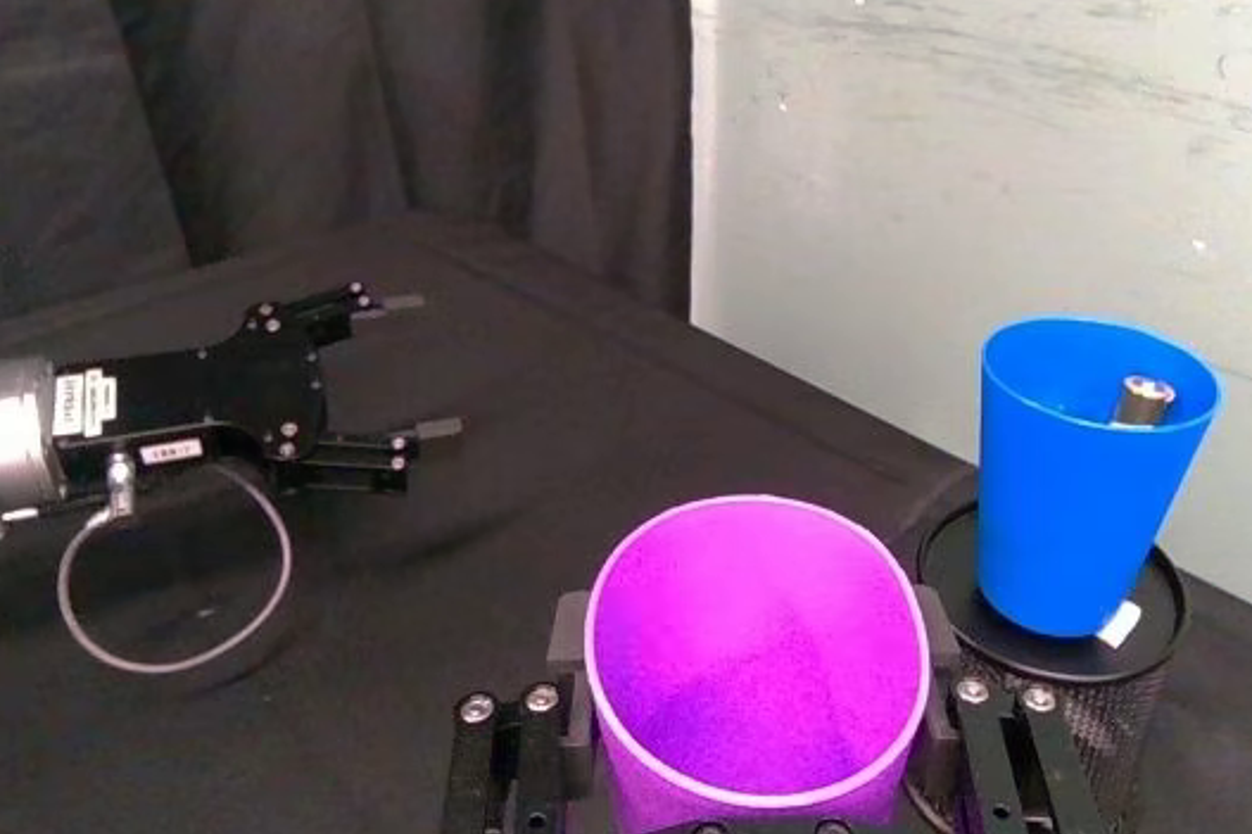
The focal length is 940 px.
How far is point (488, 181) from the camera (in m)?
0.940
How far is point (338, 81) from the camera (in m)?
0.809
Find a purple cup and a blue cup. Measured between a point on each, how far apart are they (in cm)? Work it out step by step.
Purple cup: pixel (756, 635), depth ≈ 17.1 cm
Blue cup: pixel (1077, 485), depth ≈ 24.8 cm
Difference in the image plane ≈ 9.3 cm
Depth difference = 24.8 - 17.1 = 7.7 cm
Straight-line distance = sqrt(difference in the image plane^2 + depth difference^2) = sqrt(9.3^2 + 7.7^2) = 12.1 cm
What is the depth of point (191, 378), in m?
0.382
